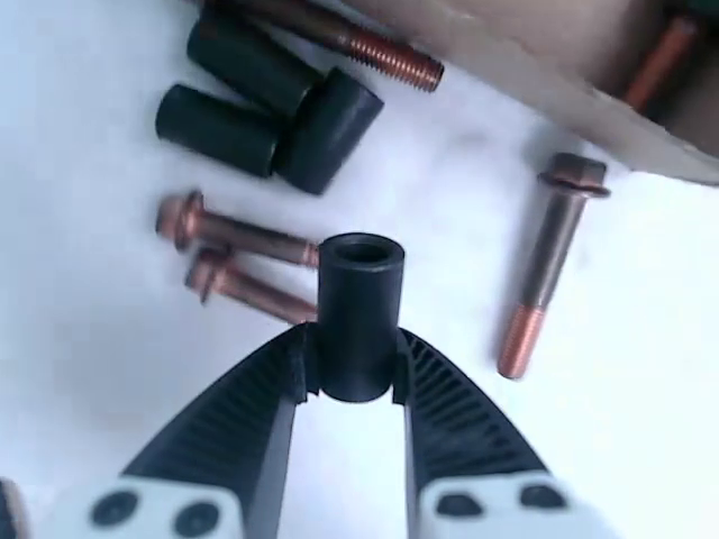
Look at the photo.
Operator: Compute the depth of the surface at 349,358 in camera coordinates.
Robot: 12.2 centimetres
Operator: Say whether the cardboard box wall located at 562,94 is located less than 8 centimetres from the camera that shot this.
Robot: no
Operator: I'd like to know the distance between the cardboard box wall located at 562,94 and the surface at 283,234.
Robot: 8.8 centimetres
Operator: Is the upright black sleeve located at 360,309 more than 20 centimetres from where the picture was taken?
Robot: no
Operator: How far is the surface at 240,300 from where the picture was taken?
Robot: 16.4 centimetres
Operator: Estimate the distance between the camera and the surface at 602,440.
Robot: 17.7 centimetres
